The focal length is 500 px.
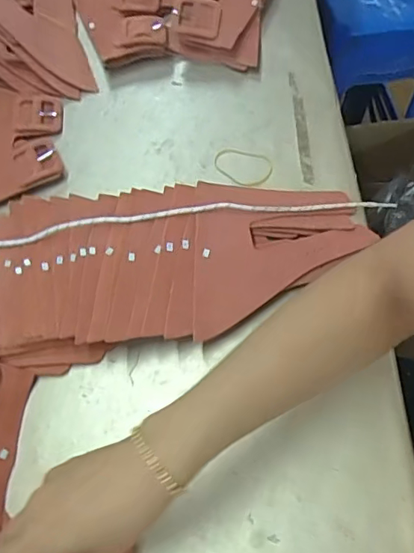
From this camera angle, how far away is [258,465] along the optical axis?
410 millimetres

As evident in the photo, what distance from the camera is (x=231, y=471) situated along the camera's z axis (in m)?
0.41

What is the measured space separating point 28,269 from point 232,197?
0.678 feet

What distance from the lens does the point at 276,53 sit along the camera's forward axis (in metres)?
0.61

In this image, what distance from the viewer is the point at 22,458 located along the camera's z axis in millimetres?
440

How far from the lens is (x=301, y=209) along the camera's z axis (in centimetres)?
50.0

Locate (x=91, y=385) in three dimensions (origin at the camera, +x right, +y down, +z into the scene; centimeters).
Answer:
(-10.6, 10.2, 45.9)

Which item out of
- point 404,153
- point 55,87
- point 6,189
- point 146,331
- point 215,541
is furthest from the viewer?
point 404,153

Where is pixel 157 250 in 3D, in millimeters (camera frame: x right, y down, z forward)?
(-46, -23, 476)

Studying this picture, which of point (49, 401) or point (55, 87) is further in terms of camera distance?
point (55, 87)

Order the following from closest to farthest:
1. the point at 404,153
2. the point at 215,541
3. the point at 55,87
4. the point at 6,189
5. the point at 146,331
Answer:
the point at 215,541 < the point at 146,331 < the point at 6,189 < the point at 55,87 < the point at 404,153

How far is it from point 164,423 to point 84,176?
0.33m

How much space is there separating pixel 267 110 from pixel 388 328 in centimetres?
32.7

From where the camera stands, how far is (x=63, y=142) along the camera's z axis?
58.2 cm

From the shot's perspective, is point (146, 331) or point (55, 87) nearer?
point (146, 331)

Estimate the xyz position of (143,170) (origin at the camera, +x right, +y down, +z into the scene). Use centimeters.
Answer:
(-6.8, -11.1, 56.4)

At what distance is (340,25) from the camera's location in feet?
2.97

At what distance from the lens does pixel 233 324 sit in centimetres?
45.3

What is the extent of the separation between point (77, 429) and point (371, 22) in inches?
33.39

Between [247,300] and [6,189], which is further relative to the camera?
[6,189]

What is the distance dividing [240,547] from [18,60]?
553 mm

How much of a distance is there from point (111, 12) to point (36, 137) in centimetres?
18.7

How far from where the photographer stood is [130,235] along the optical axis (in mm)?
486
